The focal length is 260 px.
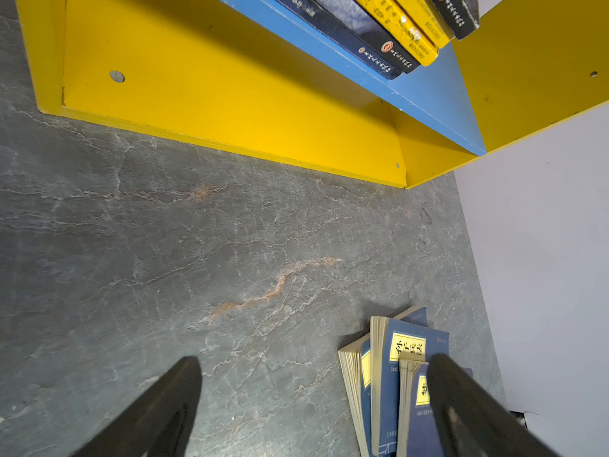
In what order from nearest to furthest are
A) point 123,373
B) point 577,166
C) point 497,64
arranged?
point 123,373 < point 497,64 < point 577,166

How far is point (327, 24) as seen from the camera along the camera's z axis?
15.6 centimetres

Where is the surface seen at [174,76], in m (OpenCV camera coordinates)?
(-0.119, -0.131, 0.239)

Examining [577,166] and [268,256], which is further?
[577,166]

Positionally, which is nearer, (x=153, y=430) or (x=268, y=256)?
(x=153, y=430)

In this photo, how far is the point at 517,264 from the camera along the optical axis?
0.616 meters

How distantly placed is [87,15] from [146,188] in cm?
13.1

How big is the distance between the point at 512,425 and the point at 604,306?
0.720 metres

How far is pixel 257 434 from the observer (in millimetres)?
220

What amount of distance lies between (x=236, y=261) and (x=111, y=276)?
0.094m

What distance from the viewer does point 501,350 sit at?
0.613 metres

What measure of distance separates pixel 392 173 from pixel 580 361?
0.544 m

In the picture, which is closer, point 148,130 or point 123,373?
point 123,373

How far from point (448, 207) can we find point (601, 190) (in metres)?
0.296

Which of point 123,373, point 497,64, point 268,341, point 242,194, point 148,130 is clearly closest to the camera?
point 123,373

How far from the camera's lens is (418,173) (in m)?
0.484

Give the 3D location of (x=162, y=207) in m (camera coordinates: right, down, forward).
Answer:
(-0.117, -0.017, 0.216)

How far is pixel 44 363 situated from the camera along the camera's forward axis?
0.510 feet

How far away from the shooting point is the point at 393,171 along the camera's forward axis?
1.522 ft

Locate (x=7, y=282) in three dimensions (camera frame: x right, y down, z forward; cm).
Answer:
(-17.2, 2.9, 15.4)

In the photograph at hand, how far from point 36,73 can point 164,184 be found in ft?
0.306

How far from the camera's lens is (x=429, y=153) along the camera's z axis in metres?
0.467
